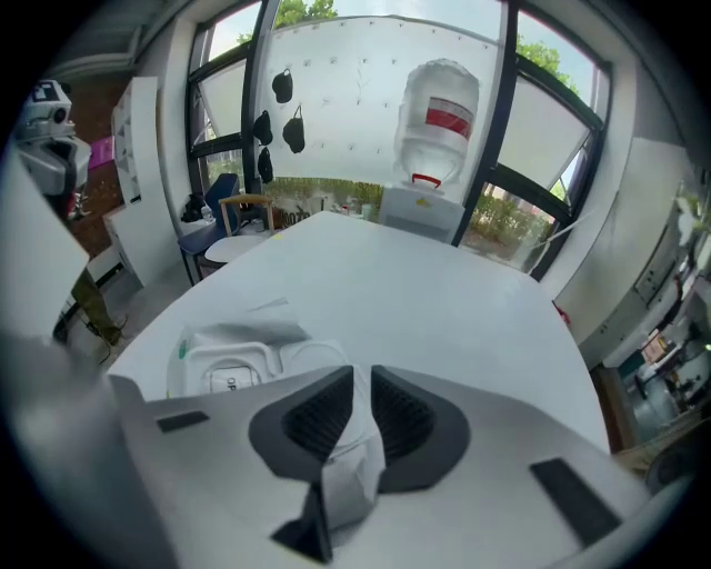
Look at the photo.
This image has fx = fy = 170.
direct distance the spot at pixel [483, 272]–the wet wipes pack near [233, 362]	48.4 cm
depth of the wet wipes pack near [233, 362]	10.8 cm
the spot at pixel [371, 193] depth (from camera)	118.1 cm
